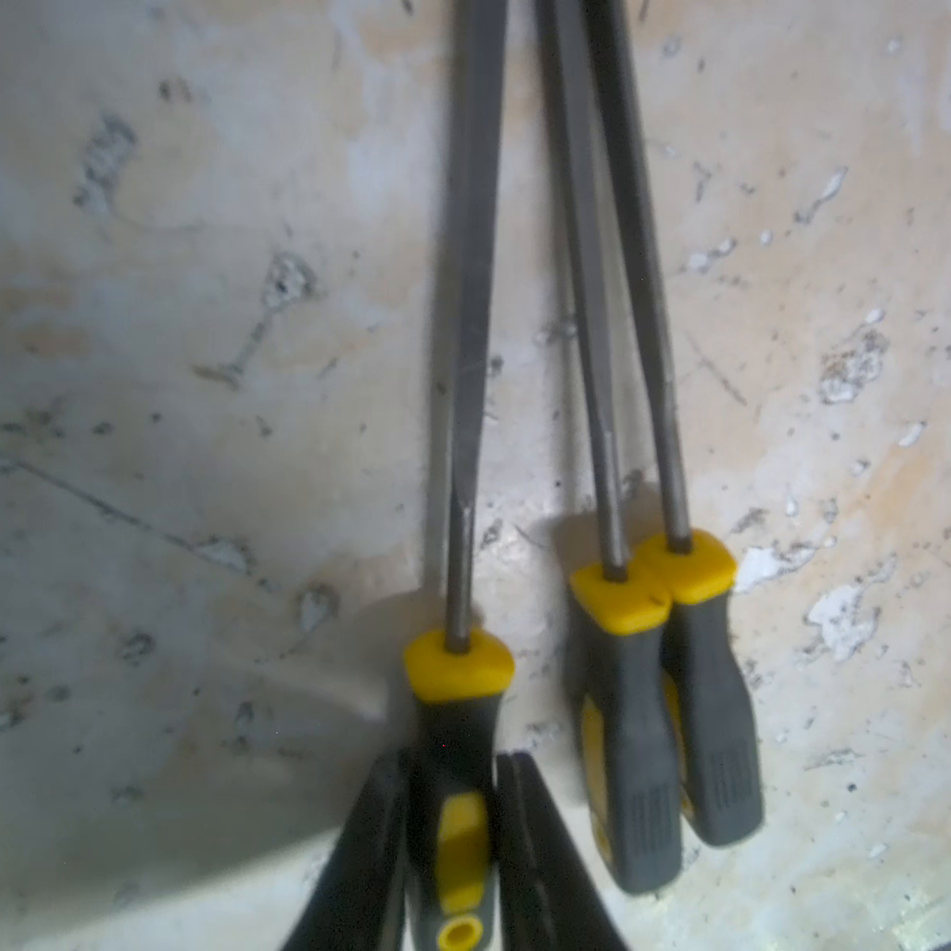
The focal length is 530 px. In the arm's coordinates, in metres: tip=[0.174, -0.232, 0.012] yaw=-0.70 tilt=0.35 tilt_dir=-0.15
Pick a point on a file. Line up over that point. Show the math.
File: pixel (470, 330)
Going straight down, the gripper lands at: (464, 778)
Error right in the image ≈ 0.001 m
Error up in the image ≈ 0.074 m
Image right, in the arm's axes = (cos(yaw), sin(yaw)) = (cos(-0.70), sin(-0.70)) = (0.765, -0.644)
Image up, in the arm's axes = (-sin(yaw), cos(yaw)) = (0.644, 0.765)
Move = error right · image right + error up · image up = 0.001 · (0.765, -0.644) + 0.074 · (0.644, 0.765) = (0.048, 0.056) m
Goal = tip + move = (0.174, -0.232) + (0.048, 0.056) = (0.222, -0.176) m
Length of the move = √(0.048² + 0.056²) = 0.074 m
Lined up before the move (within 0.02 m)? 0.074 ≥ 0.02, so no
